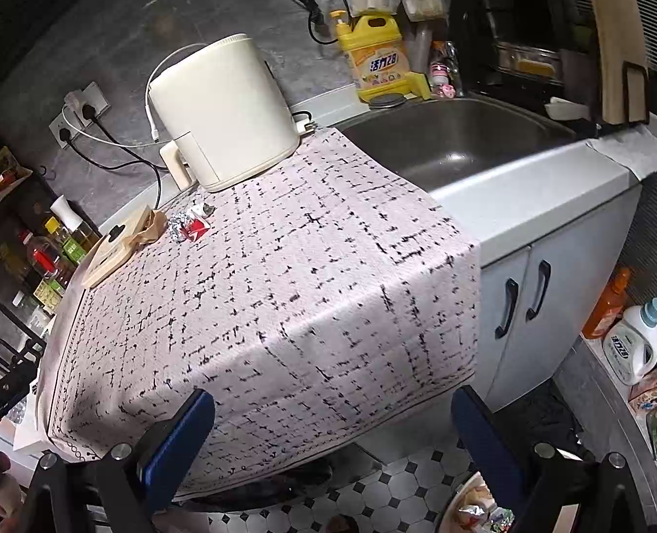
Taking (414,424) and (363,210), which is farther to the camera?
(414,424)

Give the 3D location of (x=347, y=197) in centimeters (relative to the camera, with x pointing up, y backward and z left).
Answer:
(8.1, -34.4, -2.2)

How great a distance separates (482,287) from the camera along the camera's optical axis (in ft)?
0.996

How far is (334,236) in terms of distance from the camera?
0.309 metres

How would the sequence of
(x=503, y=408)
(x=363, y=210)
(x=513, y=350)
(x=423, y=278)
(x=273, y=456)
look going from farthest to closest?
(x=503, y=408) → (x=513, y=350) → (x=273, y=456) → (x=363, y=210) → (x=423, y=278)

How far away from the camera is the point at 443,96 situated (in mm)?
437

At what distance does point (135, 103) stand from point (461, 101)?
72.7cm

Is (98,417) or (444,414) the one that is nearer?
(98,417)

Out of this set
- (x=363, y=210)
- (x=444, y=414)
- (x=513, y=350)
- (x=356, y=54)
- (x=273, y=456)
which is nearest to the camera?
(x=363, y=210)

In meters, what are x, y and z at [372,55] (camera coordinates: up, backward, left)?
(0.476, -0.544, -0.095)

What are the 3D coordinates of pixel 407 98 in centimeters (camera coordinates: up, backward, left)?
(39.7, -60.5, -17.9)

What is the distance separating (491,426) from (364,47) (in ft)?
2.324

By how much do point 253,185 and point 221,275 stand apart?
211mm

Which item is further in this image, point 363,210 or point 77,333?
point 77,333

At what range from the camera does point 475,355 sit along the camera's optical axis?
36.7 cm

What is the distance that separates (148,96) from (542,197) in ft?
1.917

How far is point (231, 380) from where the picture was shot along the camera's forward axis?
26.0cm

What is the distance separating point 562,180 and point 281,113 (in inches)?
17.32

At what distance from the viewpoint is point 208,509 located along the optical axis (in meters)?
0.598

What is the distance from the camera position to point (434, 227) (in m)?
0.266

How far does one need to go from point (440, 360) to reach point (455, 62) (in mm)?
575

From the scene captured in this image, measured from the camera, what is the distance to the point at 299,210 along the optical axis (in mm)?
373

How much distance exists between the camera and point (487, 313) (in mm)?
343
